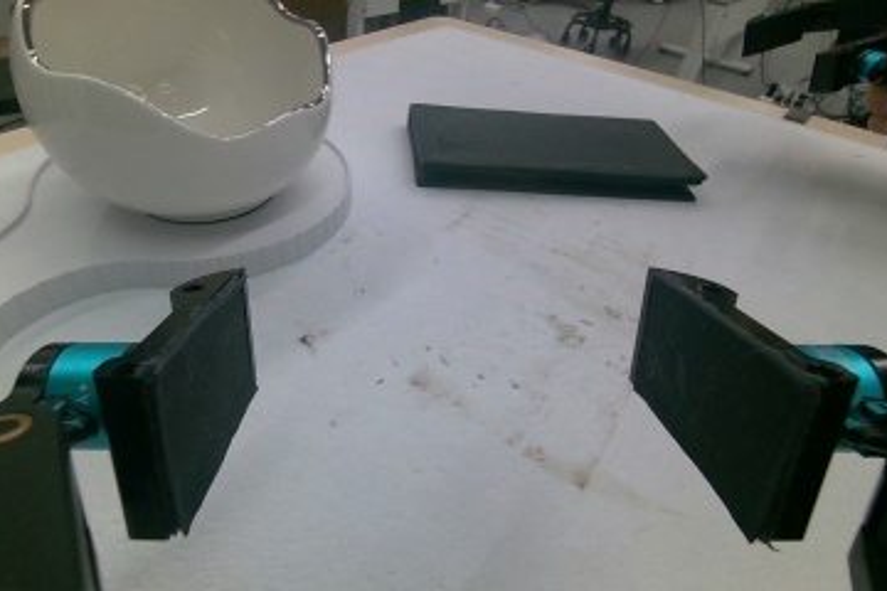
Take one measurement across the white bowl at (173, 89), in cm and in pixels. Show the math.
Physical size ≈ 12.5 cm
Opposite edges: (23, 110), (328, 110)
Size in the image = 328 − 23 = 305 px
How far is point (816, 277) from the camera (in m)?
0.305
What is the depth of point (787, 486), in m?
0.069
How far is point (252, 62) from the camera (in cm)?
29.1
